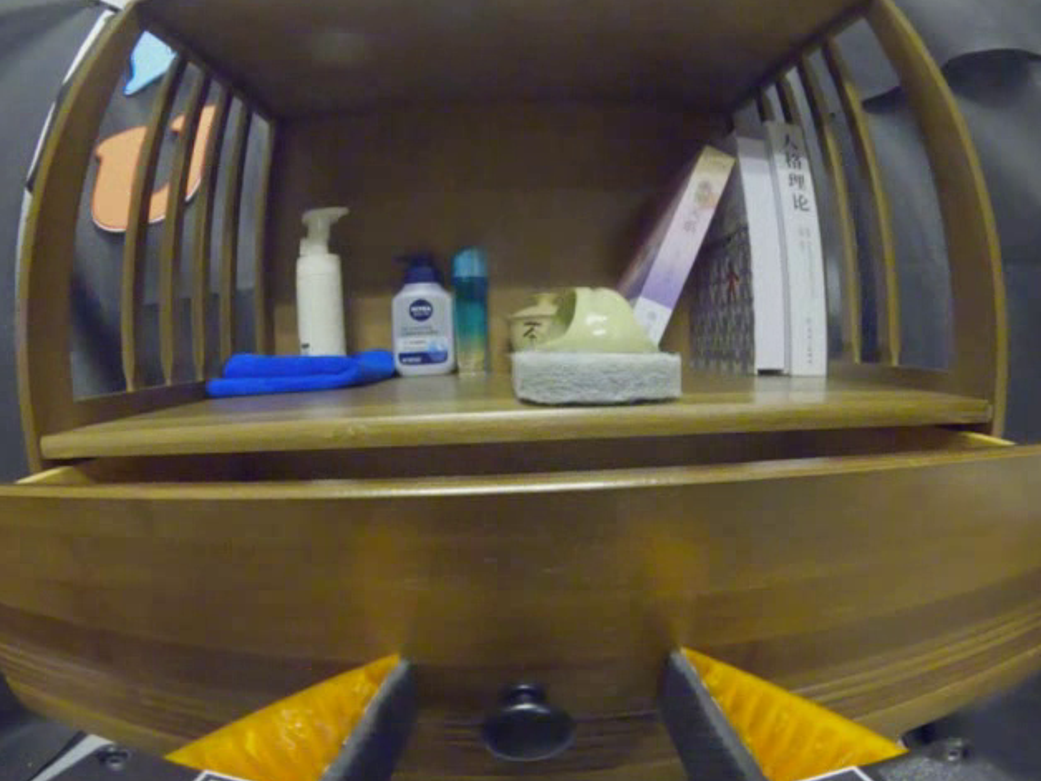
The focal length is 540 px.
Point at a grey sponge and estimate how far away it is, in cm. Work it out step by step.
Location: (594, 380)
Opposite edges: (513, 377), (680, 377)
Apparent span = 680 − 513 = 167 px
Physical span ≈ 7.3 cm
Distance from the camera = focal length × physical span ÷ apparent span = 540 × 7.3 ÷ 167 = 23.6 cm
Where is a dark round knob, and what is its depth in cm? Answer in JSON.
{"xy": [527, 732], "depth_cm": 13.1}
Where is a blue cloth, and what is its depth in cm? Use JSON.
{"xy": [254, 375], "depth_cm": 40.3}
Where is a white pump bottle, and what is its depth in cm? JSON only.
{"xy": [320, 314], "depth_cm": 45.7}
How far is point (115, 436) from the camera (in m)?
0.21
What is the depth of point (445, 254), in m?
0.53
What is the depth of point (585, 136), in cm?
50.0
